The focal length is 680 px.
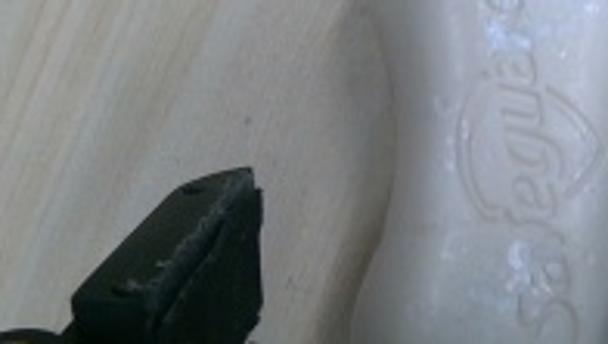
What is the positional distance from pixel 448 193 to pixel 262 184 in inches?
1.93

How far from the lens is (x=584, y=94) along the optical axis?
99 millimetres

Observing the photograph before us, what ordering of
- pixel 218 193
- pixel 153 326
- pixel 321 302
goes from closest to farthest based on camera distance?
pixel 153 326 → pixel 218 193 → pixel 321 302

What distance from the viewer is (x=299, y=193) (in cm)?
13.8

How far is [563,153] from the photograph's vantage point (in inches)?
3.87

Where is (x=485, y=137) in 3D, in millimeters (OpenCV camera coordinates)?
(28, -5, 101)

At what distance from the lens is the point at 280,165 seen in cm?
14.0

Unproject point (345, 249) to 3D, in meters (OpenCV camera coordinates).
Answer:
(0.009, 0.015, 0.135)

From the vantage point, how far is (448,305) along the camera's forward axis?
0.326 feet

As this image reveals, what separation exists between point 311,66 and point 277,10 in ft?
0.046

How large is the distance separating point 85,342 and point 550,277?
6.3cm

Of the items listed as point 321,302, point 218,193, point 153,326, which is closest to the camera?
point 153,326

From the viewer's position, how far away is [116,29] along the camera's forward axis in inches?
5.94

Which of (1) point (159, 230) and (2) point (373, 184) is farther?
(2) point (373, 184)

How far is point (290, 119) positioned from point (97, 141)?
41mm

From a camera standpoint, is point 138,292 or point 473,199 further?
point 473,199

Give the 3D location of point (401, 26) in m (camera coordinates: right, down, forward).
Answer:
(0.017, -0.024, 0.111)

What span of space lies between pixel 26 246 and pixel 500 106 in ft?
0.336

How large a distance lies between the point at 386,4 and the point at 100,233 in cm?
7.5

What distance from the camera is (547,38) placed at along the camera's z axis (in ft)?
0.331

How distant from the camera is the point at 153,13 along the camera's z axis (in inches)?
5.88

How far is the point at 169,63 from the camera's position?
14.7cm

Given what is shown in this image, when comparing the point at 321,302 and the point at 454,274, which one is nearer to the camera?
the point at 454,274
